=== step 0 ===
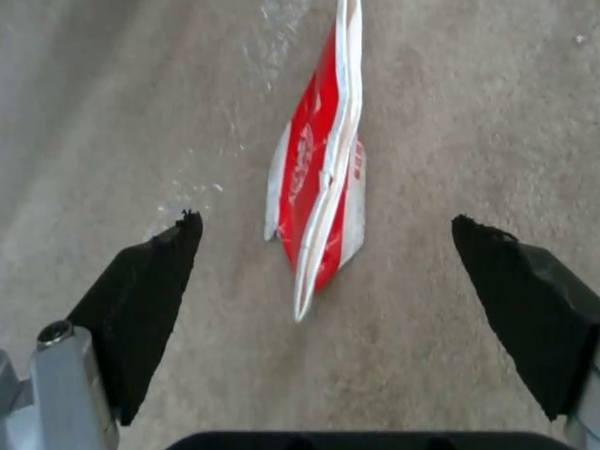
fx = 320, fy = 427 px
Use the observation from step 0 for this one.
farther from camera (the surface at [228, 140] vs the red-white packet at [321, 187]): The surface at [228, 140]
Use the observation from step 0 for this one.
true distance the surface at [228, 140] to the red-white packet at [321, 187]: 12.9 cm
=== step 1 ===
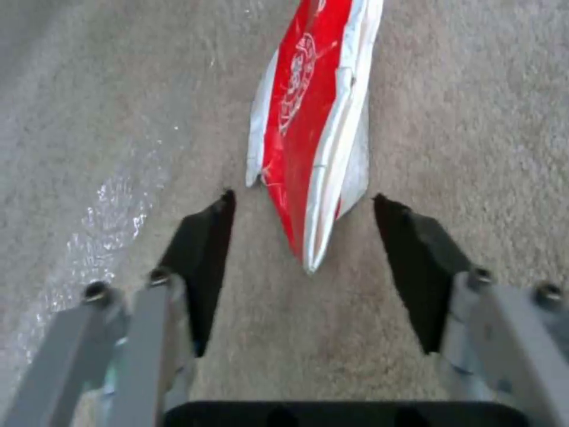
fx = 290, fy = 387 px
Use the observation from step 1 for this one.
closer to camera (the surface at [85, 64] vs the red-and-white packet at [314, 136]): The red-and-white packet at [314, 136]
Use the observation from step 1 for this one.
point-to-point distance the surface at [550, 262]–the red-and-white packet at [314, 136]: 14.3 cm
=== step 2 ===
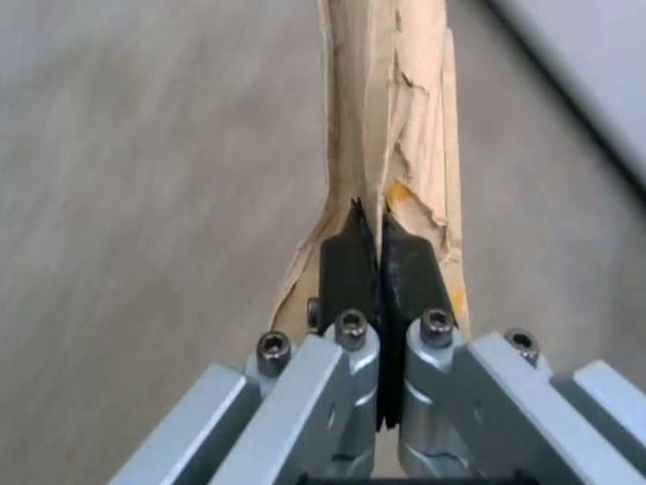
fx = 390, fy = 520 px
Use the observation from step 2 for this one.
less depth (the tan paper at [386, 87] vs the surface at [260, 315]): The tan paper at [386, 87]
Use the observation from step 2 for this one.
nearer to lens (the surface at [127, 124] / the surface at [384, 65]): The surface at [384, 65]
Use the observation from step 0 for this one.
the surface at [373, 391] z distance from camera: 22.1 cm
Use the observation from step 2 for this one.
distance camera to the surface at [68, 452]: 24.1 cm
